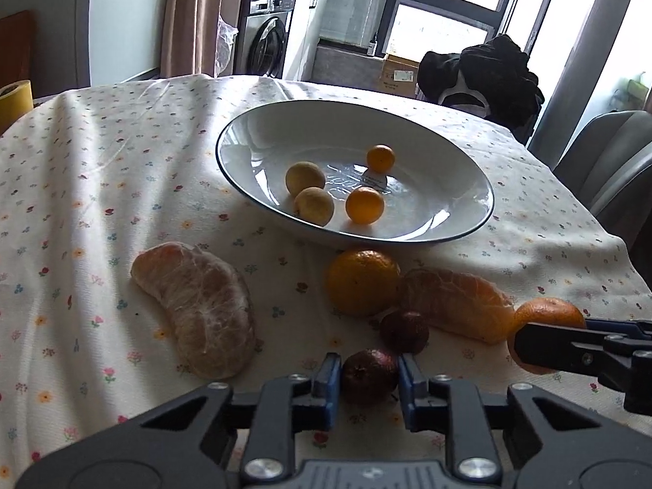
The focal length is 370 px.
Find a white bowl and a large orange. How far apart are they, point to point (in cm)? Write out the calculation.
White bowl: pixel (437, 192), depth ≈ 29.8 cm
Large orange: pixel (363, 281), depth ≈ 17.8 cm
Difference in the image plane ≈ 9.4 cm
Depth difference = 29.8 − 17.8 = 12.0 cm
Total distance = √(difference in the image plane² + depth difference²) = √(9.4² + 12.0²) = 15.2 cm
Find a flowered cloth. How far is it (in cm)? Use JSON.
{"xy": [102, 174], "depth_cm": 23.1}
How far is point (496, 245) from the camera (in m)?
0.287
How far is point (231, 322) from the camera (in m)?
0.157
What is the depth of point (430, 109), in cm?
51.4
